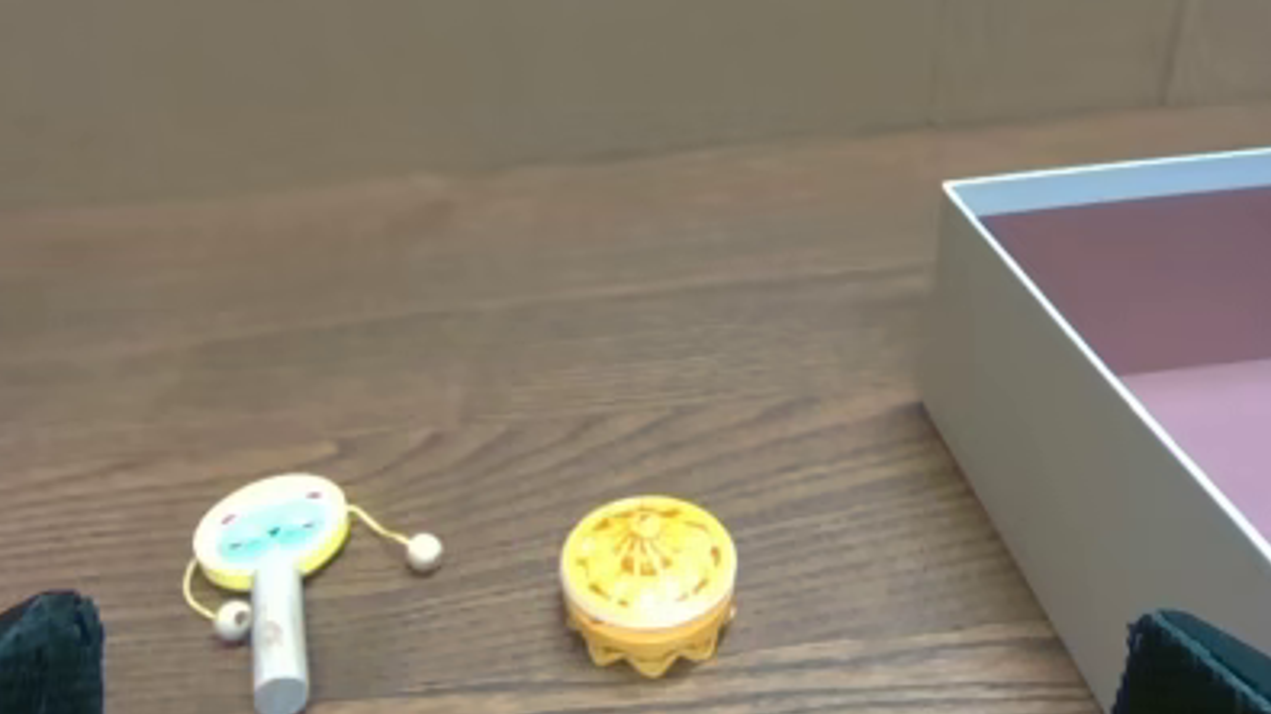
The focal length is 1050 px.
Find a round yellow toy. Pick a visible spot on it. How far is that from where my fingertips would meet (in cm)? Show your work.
Where the fingertips would meet: at (606, 647), depth: about 9.5 cm
Round yellow toy: at (648, 564), depth: about 30.5 cm
Ahead = object depth - fingertip depth = 30.5 - 9.5 = 21.0 cm
Right of the fingertips: about 1.0 cm
Down from the fingertips: about 5.0 cm
Total distance = sqrt(ahead^2 + right^2 + down^2) = sqrt(21.0^2 + 1.0^2 + 5.0^2) = 21.6 cm
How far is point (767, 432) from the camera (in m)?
0.388
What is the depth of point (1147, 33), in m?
0.611
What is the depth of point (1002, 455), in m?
0.324
